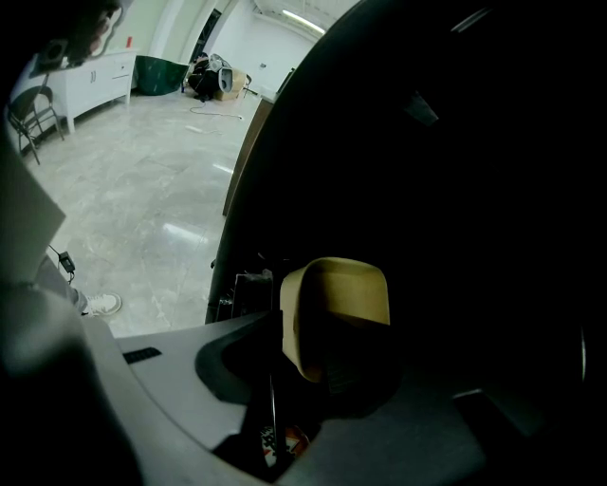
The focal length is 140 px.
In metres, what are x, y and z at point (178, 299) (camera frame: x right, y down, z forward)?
(-0.608, 0.283, 0.556)

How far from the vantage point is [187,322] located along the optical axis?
530 mm

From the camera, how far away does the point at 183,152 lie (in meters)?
0.957

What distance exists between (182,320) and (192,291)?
0.151 metres

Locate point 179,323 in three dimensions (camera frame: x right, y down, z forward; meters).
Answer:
(-0.580, 0.385, 0.507)

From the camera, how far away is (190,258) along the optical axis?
2.233 feet

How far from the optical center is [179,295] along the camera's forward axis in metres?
0.567

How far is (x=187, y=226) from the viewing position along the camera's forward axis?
0.747 m

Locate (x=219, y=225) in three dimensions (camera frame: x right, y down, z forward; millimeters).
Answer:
(-548, -112, 880)

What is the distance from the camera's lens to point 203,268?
2.305 ft

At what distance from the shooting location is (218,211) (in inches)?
36.41

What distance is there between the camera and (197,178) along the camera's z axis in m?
0.938

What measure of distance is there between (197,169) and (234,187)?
625 millimetres

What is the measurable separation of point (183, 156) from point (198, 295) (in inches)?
47.07

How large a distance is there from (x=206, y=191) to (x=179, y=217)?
309 millimetres

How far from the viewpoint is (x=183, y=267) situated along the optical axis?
63.9cm

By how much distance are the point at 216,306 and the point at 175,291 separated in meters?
0.256
